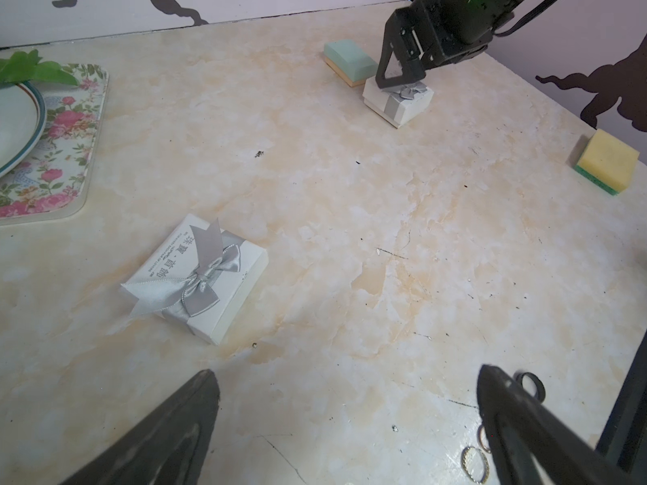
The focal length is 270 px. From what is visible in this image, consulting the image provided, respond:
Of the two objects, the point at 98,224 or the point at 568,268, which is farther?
the point at 568,268

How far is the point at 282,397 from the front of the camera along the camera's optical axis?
8.41 inches

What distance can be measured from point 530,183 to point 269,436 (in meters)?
0.43

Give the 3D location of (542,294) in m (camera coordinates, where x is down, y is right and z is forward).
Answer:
(0.053, 0.239, 0.279)

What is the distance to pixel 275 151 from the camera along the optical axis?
1.102 ft

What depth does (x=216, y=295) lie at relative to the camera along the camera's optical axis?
0.678 feet

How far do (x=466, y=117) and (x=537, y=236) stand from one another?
21.5 centimetres

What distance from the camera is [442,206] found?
32.5cm

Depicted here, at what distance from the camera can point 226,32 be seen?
1.493ft

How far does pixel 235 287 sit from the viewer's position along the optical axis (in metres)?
0.21

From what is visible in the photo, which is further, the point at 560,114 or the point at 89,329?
the point at 560,114

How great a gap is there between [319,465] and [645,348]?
343 millimetres

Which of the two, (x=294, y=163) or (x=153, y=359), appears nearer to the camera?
(x=153, y=359)

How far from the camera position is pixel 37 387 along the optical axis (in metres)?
0.20

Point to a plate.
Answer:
(3, 126)

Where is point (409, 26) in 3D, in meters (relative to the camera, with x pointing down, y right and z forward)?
(-0.218, 0.092, 0.277)

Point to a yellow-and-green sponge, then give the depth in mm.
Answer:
(607,162), 377 mm

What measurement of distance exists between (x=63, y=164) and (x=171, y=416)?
324 mm

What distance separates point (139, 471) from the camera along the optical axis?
67 mm
